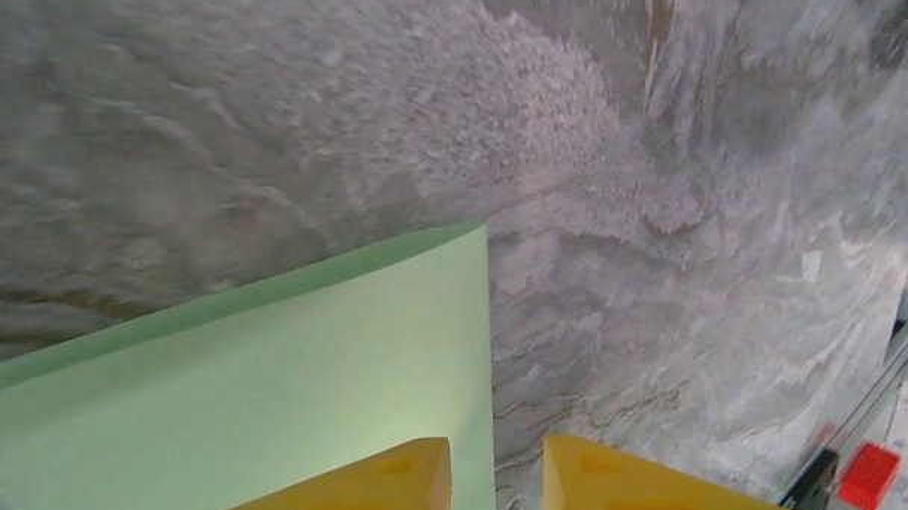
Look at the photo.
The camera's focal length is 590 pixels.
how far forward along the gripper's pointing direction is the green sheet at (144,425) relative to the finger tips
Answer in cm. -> 0.9cm
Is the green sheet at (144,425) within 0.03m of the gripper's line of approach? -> no
